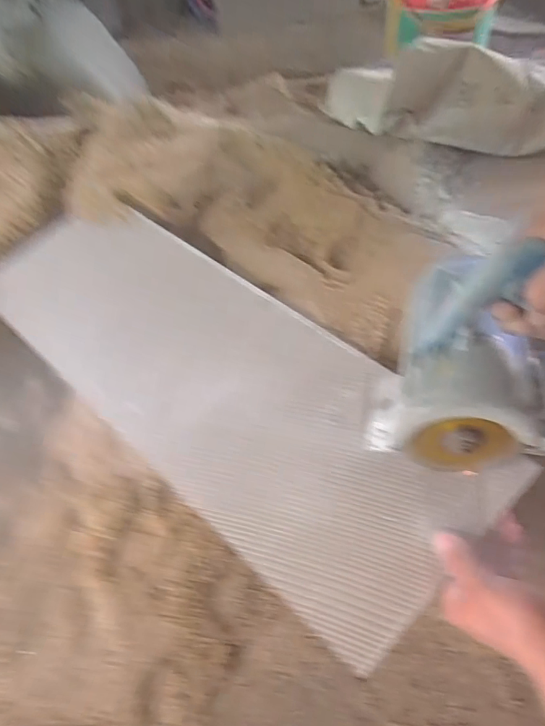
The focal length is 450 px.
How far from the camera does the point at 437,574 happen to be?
1.134ft

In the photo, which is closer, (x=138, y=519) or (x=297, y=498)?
(x=297, y=498)

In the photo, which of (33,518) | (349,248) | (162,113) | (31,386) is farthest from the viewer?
(162,113)

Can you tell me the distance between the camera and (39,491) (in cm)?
57.1

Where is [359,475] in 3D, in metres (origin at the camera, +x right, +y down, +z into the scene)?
(0.087, 0.117, 0.424)

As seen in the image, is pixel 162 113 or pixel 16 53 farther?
pixel 16 53

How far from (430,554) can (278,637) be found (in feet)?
0.749

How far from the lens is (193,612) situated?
47.1 centimetres

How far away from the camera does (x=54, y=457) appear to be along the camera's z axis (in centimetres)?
58.5

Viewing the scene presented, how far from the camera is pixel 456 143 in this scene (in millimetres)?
754

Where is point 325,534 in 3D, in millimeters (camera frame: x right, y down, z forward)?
(51, 167, 396)

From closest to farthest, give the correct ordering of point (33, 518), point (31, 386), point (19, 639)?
point (19, 639) → point (33, 518) → point (31, 386)

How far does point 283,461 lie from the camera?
0.456 m

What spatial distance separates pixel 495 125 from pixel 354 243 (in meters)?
0.283

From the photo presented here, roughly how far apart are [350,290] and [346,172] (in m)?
0.253

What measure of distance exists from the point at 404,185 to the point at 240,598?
2.050 ft

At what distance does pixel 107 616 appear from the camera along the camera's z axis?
0.474 m

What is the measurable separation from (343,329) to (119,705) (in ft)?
1.618

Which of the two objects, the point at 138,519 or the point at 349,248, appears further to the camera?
the point at 349,248

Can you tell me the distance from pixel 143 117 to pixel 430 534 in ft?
2.846

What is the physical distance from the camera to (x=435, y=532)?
0.370m

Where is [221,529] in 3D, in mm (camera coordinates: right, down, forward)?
(-48, 167, 414)

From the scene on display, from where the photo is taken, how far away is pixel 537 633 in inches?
10.76
